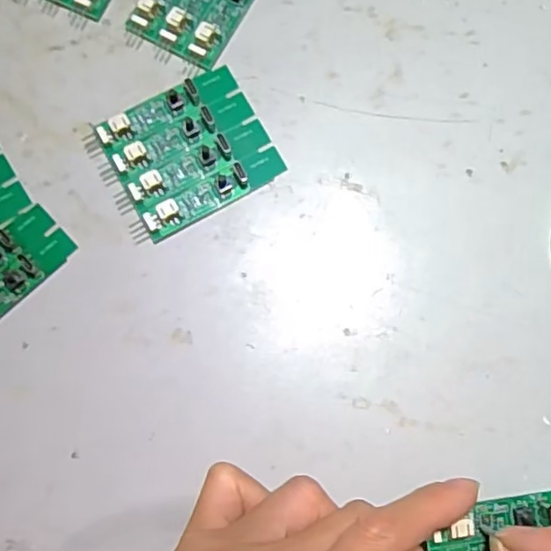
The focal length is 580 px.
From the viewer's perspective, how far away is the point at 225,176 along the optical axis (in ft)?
0.803

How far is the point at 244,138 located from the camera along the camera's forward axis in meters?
0.250

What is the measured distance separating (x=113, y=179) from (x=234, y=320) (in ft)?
0.257

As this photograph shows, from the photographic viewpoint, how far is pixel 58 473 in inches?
8.71

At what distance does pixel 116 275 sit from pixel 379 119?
5.02 inches

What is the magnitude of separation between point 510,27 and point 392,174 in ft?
0.279

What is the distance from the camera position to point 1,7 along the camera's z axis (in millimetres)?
269

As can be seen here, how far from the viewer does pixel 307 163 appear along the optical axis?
0.814ft

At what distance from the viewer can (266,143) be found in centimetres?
25.0

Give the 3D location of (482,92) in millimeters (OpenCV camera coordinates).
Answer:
(89, -77, 253)

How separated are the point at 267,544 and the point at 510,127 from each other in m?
0.193

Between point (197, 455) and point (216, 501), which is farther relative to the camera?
point (197, 455)

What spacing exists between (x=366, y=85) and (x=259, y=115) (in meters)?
0.048

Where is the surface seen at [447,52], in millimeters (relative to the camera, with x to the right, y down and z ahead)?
(75, -95, 258)

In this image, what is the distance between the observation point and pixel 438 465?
218mm

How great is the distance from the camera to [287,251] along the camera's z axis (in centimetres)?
24.0

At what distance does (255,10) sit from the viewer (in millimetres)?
265

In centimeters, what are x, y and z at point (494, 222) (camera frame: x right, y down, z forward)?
(9.1, -2.1, 24.1)

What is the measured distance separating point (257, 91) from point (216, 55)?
2.4 centimetres
